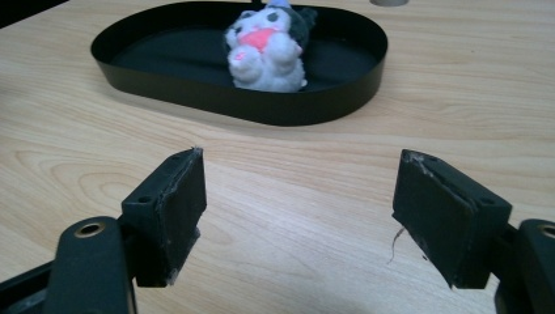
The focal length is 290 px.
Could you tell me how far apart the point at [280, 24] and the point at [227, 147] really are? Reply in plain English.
Around 10.6 cm, point to point.
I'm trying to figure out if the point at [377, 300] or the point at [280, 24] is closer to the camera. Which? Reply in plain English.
The point at [377, 300] is nearer.
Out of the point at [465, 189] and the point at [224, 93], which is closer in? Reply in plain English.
The point at [465, 189] is closer.
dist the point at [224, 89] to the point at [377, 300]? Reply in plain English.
Looks like 16.5 cm.
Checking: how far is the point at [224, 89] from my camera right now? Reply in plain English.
Close to 21.1 cm.
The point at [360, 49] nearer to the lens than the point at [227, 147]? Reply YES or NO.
NO.
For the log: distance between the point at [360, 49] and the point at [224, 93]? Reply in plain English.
The distance is about 15.2 cm.
